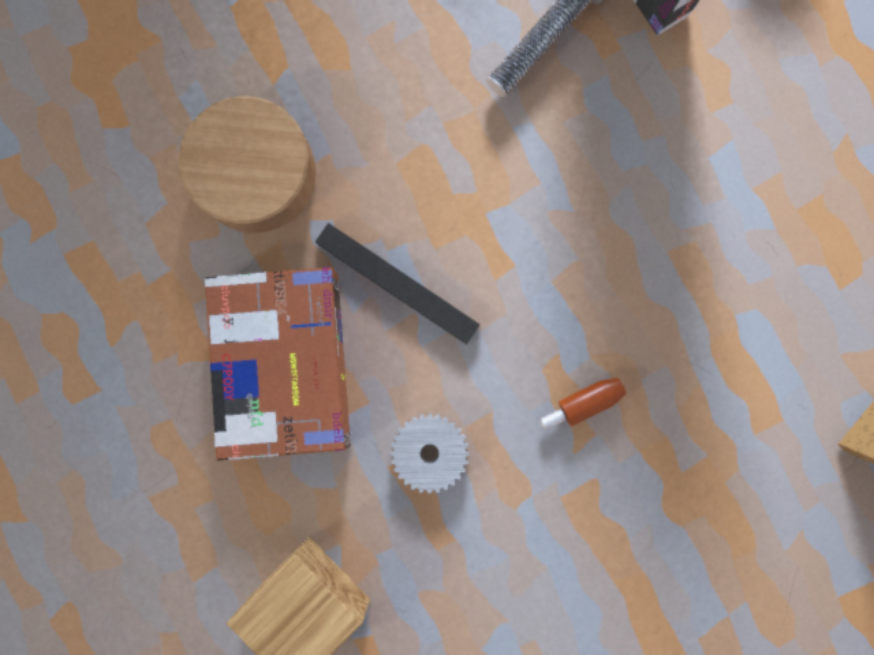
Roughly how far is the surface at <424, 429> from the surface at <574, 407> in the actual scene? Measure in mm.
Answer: 64
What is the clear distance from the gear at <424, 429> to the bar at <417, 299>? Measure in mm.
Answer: 33
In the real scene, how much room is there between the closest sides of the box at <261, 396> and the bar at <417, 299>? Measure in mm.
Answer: 6
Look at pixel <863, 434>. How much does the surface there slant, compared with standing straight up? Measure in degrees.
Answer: 23
